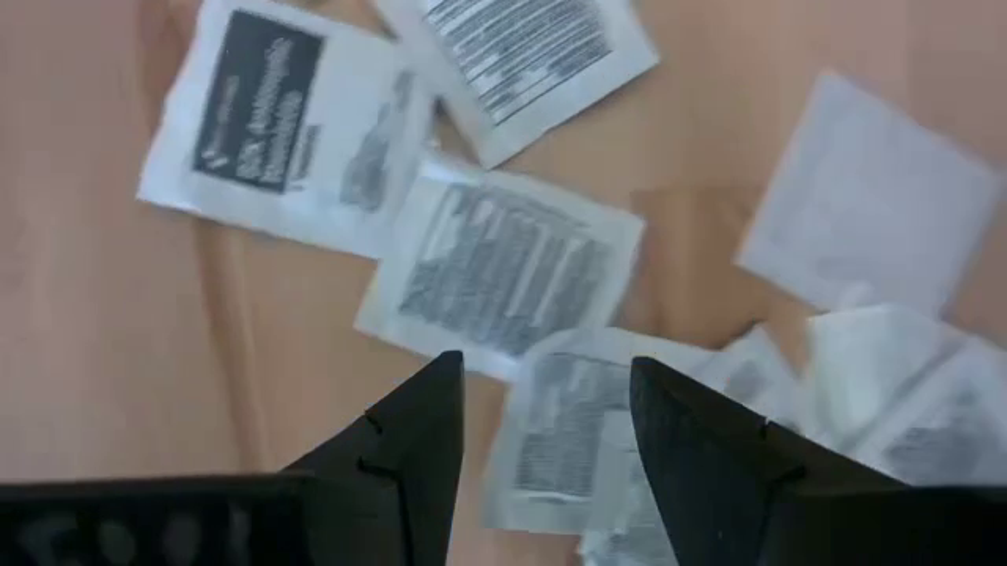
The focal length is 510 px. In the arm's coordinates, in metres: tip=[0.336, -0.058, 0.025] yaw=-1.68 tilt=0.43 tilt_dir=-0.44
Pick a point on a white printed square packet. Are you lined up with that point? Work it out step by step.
White printed square packet: pixel (504, 271)
Spot straight below the gripper: (539, 368)
Offset right in the picture ≈ -0.010 m
Offset up in the picture ≈ 0.024 m
Picture right, in the arm's axes = (cos(yaw), sin(yaw)) = (cos(-1.68), sin(-1.68)) = (-0.109, -0.994)
Picture up, in the arm's axes = (-sin(yaw), cos(yaw)) = (0.994, -0.109)
Move = offset right × picture right + offset up × picture up = -0.010 × (-0.109, -0.994) + 0.024 × (0.994, -0.109) = (0.025, 0.007) m
Goal = tip + move = (0.336, -0.058) + (0.025, 0.007) = (0.361, -0.051) m
Length of the move = √(0.025² + 0.007²) = 0.026 m
Lined up (within 0.02 m)? 0.026 ≥ 0.02, so no
